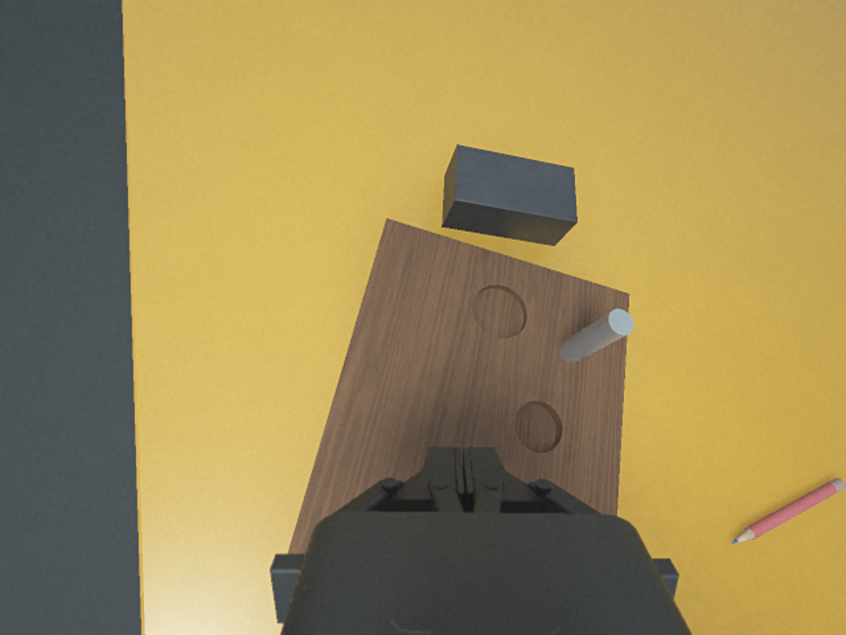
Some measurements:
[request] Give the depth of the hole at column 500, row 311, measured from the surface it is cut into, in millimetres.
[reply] 5
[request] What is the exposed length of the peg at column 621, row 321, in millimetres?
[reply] 53
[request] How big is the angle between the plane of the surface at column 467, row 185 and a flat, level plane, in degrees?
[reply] 0
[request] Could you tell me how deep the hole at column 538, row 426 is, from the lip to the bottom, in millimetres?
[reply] 8
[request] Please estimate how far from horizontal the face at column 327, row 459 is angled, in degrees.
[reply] 0
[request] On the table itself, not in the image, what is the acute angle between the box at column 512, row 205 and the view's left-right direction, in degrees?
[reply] 4
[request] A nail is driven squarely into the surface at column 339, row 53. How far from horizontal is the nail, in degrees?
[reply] 90
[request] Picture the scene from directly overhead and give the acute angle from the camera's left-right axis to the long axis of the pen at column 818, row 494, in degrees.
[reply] 20
